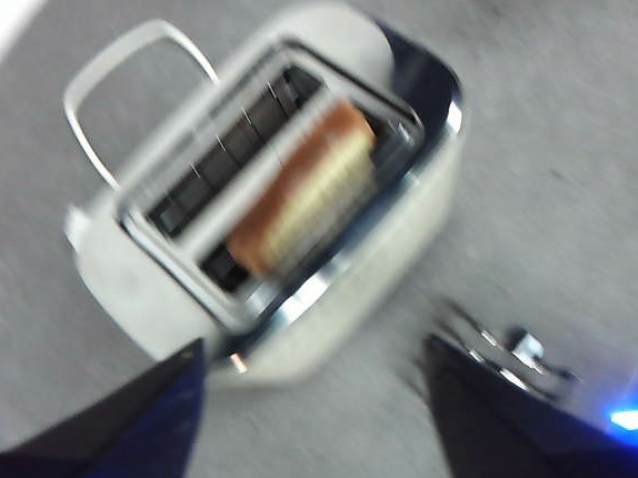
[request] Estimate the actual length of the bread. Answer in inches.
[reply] Approx. 4.3 in.
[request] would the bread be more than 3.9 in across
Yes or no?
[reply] No.
